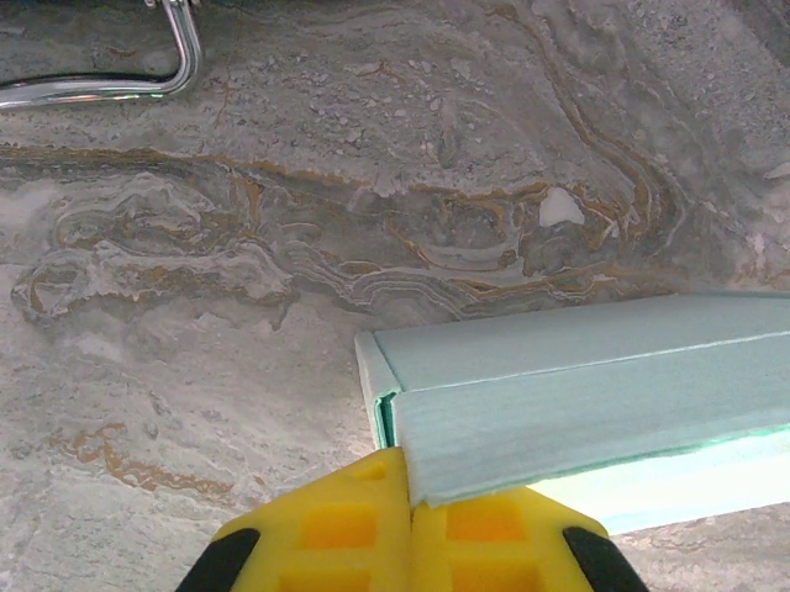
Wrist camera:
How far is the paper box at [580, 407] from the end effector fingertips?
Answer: 3.7 centimeters
